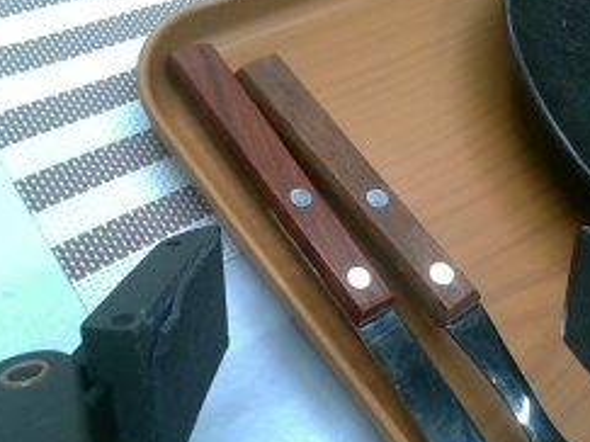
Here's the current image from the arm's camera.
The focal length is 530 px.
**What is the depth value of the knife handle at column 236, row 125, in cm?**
15.0 centimeters.

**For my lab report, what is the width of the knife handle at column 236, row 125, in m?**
0.013 meters.

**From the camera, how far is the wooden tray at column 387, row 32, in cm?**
19.5 centimeters.

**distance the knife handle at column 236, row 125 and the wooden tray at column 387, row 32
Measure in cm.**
7.9 centimeters.

